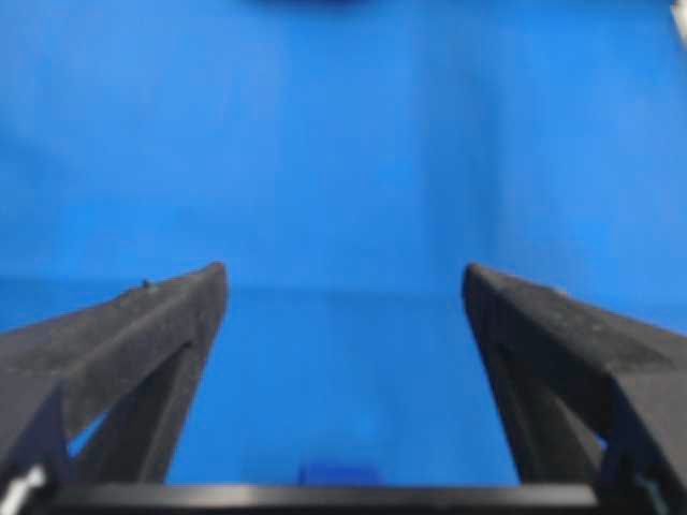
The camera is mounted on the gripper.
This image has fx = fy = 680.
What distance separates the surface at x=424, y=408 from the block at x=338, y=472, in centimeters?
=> Roughly 8.0 centimeters.
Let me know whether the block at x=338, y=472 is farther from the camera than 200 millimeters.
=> Yes.
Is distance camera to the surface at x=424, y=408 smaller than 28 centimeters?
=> No.
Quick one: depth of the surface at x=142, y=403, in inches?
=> Roughly 5.3 inches.
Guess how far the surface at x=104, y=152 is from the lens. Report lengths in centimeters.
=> Roughly 44.8 centimeters.
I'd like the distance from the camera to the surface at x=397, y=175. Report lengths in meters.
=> Roughly 0.458 meters.
